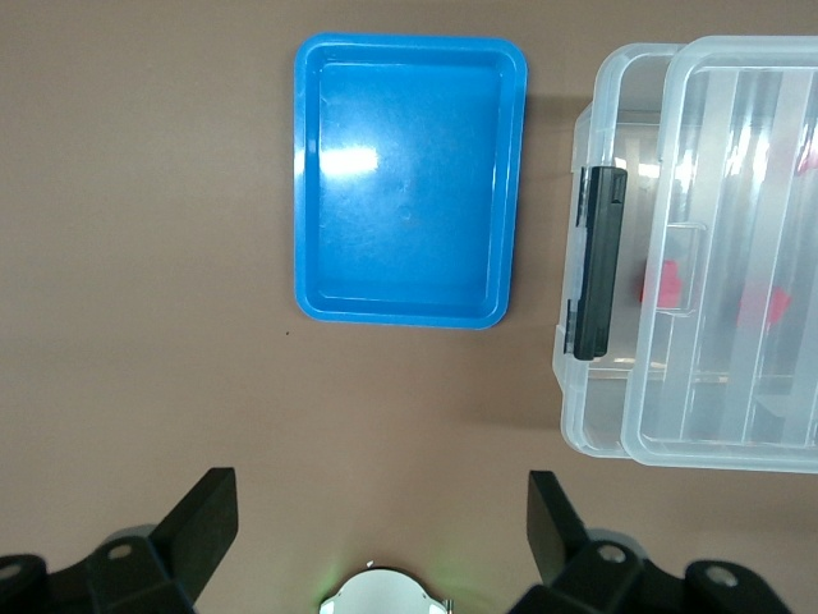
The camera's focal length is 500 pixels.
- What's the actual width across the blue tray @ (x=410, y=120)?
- 26.2 cm.
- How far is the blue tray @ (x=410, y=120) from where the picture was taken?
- 59.0 cm.
